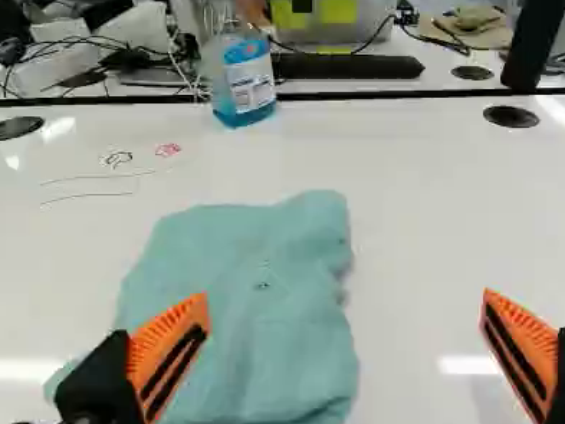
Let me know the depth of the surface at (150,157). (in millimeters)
527

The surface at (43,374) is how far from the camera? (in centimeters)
26.9

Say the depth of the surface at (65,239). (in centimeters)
39.5

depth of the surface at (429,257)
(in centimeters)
30.9

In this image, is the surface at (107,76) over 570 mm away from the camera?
Yes

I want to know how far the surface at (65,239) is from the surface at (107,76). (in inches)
21.5

